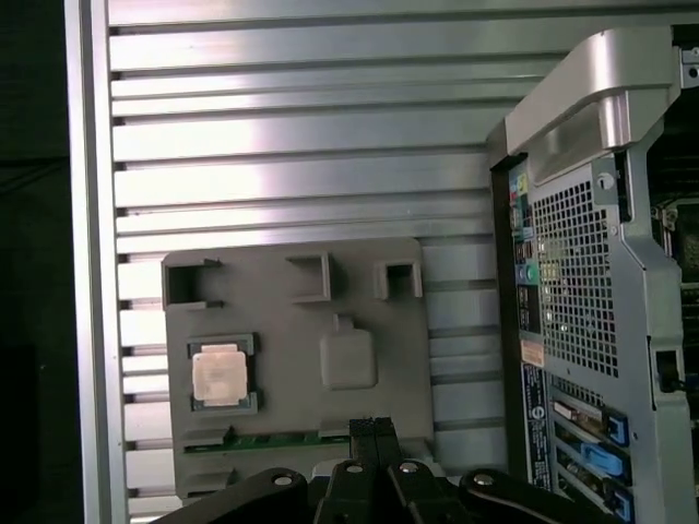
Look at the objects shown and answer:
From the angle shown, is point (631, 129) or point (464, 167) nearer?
point (631, 129)

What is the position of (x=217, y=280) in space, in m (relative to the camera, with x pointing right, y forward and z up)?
(-0.109, 0.365, -0.011)

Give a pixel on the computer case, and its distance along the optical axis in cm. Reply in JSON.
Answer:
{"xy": [590, 273], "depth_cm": 25.4}

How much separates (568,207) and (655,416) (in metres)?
0.127

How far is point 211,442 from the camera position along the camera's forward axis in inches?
13.23

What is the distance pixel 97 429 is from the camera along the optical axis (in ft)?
1.194

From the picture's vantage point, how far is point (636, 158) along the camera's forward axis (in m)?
0.222

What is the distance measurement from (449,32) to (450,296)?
23.4 centimetres

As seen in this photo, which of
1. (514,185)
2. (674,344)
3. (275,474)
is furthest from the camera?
(514,185)

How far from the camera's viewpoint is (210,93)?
1.234 feet

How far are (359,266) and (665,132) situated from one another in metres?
0.277

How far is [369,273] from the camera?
36.8 cm

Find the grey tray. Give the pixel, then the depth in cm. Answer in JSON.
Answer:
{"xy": [289, 370], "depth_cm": 36.3}

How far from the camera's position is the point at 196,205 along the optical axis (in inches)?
14.68

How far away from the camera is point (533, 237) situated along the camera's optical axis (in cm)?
32.1

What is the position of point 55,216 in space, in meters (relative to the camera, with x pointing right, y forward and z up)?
(-0.819, 1.202, 0.140)

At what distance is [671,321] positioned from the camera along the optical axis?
204 millimetres

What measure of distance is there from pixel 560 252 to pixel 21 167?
1297mm

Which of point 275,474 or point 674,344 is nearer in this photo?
point 275,474
